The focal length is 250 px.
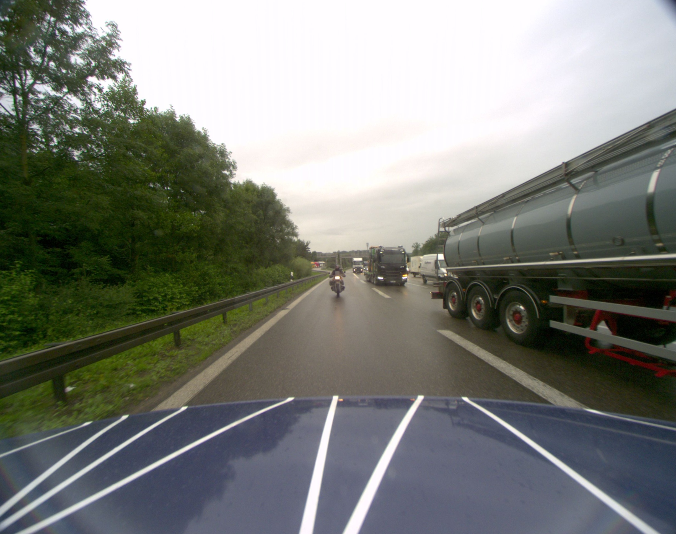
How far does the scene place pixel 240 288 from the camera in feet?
65.4

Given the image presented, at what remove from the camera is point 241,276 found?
21.3 meters

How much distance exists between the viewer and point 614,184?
351 centimetres

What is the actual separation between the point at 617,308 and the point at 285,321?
7.49 m

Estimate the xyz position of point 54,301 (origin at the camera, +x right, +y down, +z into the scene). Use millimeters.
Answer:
(-9158, 1123, 8031)

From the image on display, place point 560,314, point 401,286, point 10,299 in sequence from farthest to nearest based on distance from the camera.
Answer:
point 401,286
point 10,299
point 560,314

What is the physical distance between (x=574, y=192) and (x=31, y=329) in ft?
42.2

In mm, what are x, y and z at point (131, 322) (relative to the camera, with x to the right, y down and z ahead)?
(-7708, 2080, 9276)

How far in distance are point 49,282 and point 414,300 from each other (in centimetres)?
1430

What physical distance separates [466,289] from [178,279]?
43.0 feet

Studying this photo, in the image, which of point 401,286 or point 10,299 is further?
point 401,286

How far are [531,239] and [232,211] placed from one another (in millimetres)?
19157

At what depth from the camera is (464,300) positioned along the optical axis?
671 cm

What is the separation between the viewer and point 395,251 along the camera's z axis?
20518mm

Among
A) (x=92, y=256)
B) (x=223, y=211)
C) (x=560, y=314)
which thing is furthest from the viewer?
(x=223, y=211)

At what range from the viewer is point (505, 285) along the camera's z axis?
562 cm

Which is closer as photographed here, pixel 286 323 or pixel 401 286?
pixel 286 323

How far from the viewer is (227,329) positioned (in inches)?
260

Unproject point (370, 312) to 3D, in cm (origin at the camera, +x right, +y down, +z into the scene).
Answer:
(116, 166, 909)

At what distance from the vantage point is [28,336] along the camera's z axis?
738 centimetres

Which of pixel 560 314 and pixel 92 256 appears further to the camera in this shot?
pixel 92 256

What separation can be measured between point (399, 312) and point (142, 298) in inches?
438

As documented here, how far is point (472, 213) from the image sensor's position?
260 inches
